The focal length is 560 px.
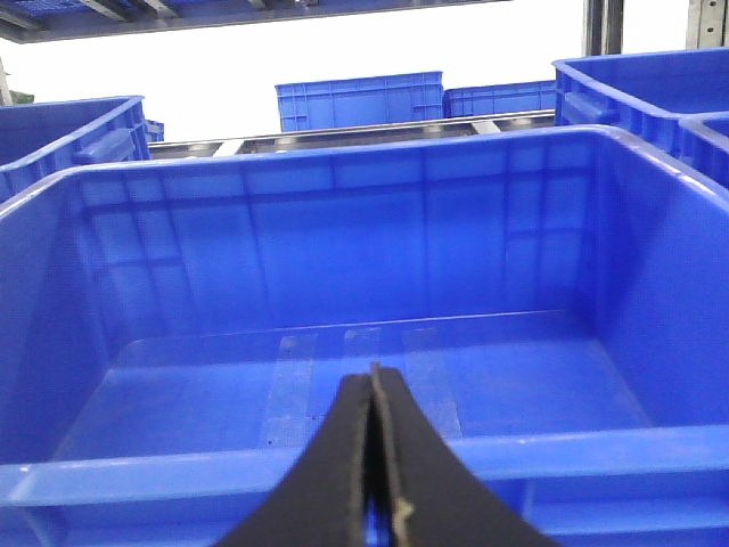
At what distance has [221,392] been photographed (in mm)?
433

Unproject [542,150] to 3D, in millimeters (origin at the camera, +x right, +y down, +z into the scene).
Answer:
(139, -84, 430)

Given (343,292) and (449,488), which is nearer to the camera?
(449,488)

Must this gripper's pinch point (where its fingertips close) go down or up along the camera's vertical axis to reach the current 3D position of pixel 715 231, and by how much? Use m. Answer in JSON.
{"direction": "up", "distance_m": 0.047}

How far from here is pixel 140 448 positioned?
38.8 cm

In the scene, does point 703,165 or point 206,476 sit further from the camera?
point 703,165

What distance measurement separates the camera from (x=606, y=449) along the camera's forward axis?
15.4cm

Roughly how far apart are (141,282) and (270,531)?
44.9cm

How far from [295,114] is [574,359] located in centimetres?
120.1

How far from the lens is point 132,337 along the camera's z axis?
1.631 ft

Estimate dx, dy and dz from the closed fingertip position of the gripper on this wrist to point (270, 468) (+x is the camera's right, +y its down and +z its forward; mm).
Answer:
(-28, 26, 40)

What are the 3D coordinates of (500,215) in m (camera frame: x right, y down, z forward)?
(0.112, -0.036, 0.452)

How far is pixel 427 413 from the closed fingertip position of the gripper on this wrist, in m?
0.297

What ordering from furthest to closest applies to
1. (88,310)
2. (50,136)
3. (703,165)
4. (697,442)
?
(50,136)
(88,310)
(703,165)
(697,442)

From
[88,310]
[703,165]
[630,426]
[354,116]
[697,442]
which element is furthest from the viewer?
[354,116]

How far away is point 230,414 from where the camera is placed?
41.3 centimetres

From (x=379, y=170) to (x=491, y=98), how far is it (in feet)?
4.996

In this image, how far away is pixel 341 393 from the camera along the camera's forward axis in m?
0.102

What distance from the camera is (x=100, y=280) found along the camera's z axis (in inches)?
18.20

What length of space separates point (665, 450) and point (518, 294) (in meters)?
0.338

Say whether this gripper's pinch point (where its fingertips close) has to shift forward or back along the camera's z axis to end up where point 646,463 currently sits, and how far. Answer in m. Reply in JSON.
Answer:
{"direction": "forward", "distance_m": 0.033}

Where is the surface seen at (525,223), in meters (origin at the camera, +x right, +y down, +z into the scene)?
(0.133, -0.030, 0.455)

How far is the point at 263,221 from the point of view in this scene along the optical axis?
45.2 centimetres

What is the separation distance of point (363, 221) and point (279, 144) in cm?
71.0

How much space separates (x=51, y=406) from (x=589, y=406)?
0.369m

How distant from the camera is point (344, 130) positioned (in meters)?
1.134

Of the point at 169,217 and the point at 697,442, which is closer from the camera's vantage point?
the point at 697,442
